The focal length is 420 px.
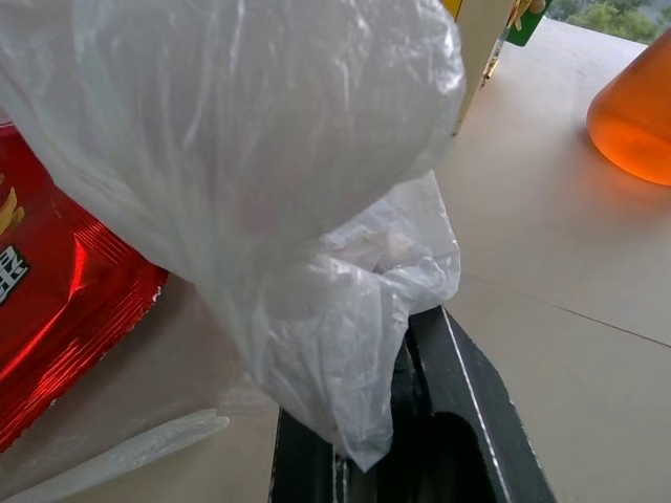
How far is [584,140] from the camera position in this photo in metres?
0.268

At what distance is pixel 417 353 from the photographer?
0.062 m

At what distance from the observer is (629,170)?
249 millimetres

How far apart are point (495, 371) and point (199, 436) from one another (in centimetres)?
9.7

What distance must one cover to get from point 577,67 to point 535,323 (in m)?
0.273

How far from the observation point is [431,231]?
8.1 cm

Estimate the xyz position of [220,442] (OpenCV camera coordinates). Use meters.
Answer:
(-0.033, 0.057, 0.125)

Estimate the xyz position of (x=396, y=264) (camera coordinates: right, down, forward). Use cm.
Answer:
(1.2, 0.2, 7.4)

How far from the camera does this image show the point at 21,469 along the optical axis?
11.6cm

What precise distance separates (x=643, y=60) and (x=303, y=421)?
0.895 feet

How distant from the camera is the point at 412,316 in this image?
2.64 inches

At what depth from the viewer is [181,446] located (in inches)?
4.83

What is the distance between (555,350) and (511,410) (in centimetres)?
12.3

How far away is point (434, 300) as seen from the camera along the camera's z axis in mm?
70

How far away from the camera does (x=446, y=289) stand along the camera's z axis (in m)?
0.071

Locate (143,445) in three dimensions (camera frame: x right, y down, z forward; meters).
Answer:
(-0.055, 0.057, 0.122)

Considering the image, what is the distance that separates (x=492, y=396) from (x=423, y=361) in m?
0.011
